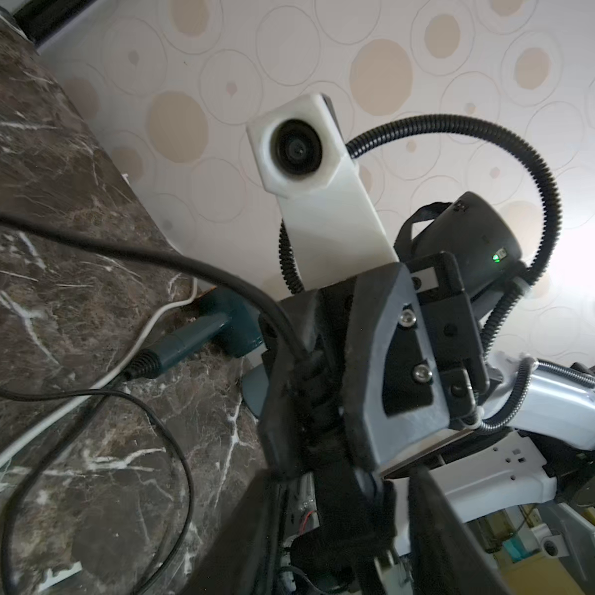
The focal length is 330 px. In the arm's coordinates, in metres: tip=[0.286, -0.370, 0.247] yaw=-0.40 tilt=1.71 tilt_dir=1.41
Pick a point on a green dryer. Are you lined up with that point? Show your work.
Green dryer: at (216, 330)
Spot straight below the gripper: (338, 485)
Gap right in the image ~ -0.030 m
Gap up in the image ~ 0.375 m
Image right, in the arm's axes = (cos(yaw), sin(yaw)) = (cos(-0.40), sin(-0.40)) = (0.921, -0.389)
Image up, in the arm's axes = (-sin(yaw), cos(yaw)) = (0.389, 0.921)
Move = gap right * image right + gap up * image up = -0.030 * (0.921, -0.389) + 0.375 * (0.389, 0.921) = (0.118, 0.357) m
Goal = tip + move = (0.286, -0.370) + (0.118, 0.357) = (0.404, -0.013) m
Length of the move = sqrt(0.118**2 + 0.357**2) = 0.376 m
Lined up (within 0.02 m)? 0.376 >= 0.02, so no
